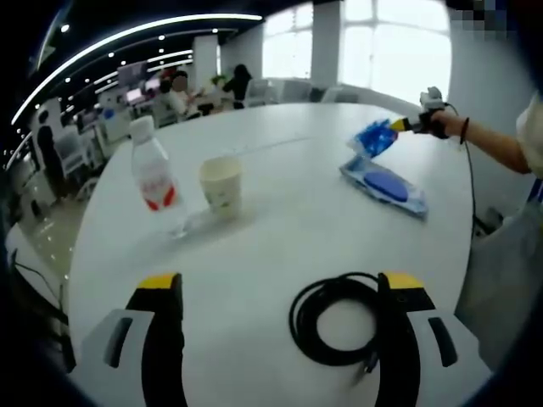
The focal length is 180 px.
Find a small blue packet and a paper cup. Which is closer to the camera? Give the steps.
Small blue packet: pixel (372, 178), depth ≈ 35.5 cm
Paper cup: pixel (219, 173), depth ≈ 25.5 cm
Depths: 25.5 < 35.5
Answer: paper cup
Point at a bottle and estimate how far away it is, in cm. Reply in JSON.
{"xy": [151, 169], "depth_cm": 16.7}
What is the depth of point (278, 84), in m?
2.251
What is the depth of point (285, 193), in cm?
32.8
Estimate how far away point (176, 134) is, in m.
0.642
